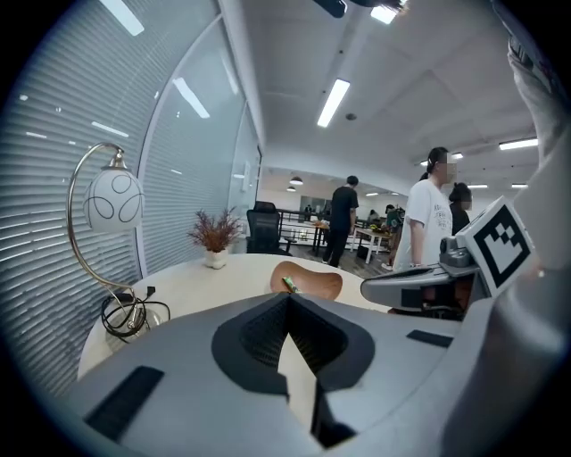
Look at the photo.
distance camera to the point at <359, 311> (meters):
0.07
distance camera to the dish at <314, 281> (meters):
0.48
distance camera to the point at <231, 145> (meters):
1.24
